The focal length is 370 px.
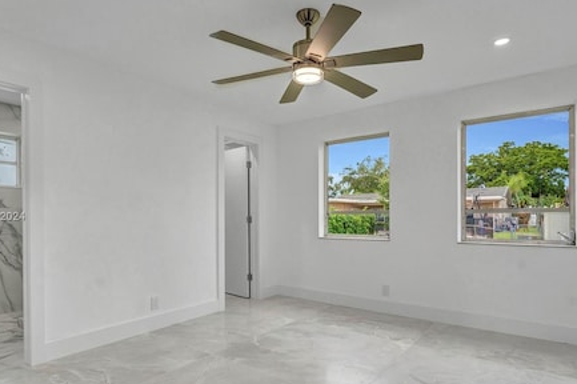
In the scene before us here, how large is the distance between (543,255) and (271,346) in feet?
9.40

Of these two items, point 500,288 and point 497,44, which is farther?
point 500,288

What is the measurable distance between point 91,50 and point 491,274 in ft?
14.9

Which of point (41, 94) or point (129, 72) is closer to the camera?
point (41, 94)

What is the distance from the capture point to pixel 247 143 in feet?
17.8

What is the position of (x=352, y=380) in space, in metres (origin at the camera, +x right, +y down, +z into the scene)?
(0.48, 1.42, 2.71)

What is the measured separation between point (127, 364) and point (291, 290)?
117 inches

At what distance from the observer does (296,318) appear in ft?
14.5

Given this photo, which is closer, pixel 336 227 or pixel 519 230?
pixel 519 230

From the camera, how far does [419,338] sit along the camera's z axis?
12.2 feet

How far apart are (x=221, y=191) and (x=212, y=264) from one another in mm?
939

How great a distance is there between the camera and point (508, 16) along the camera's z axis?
281 cm

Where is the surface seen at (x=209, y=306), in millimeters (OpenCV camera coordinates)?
(-987, 1434, 4547)

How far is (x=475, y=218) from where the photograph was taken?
429cm

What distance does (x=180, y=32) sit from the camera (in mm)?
3022

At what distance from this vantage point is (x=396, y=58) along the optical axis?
7.83ft

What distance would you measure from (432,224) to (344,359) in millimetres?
2079

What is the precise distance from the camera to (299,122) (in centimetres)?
569

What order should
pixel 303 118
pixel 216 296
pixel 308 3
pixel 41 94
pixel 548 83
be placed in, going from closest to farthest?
pixel 308 3
pixel 41 94
pixel 548 83
pixel 216 296
pixel 303 118

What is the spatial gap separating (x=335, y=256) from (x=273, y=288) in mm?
1152

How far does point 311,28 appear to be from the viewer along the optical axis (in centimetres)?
285

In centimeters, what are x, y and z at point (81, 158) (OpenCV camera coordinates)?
(-190, -30, 340)

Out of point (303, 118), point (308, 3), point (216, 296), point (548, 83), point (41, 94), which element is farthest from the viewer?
point (303, 118)
